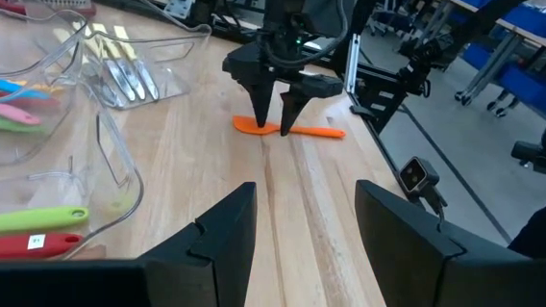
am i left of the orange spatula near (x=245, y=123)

no

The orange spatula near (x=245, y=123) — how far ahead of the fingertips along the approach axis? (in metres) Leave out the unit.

0.363

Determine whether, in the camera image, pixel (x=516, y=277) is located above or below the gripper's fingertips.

below

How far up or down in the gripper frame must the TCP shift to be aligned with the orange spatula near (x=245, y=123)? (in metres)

down: 0.090

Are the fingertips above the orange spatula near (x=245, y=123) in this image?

no

